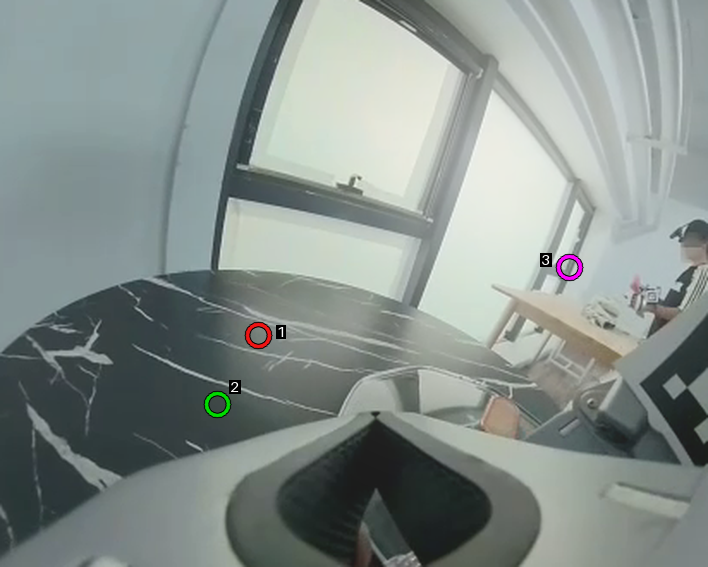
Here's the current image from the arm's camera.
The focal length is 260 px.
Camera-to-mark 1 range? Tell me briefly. Roughly 356 millimetres from the viewpoint.
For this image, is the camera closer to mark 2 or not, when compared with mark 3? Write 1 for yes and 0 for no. 1
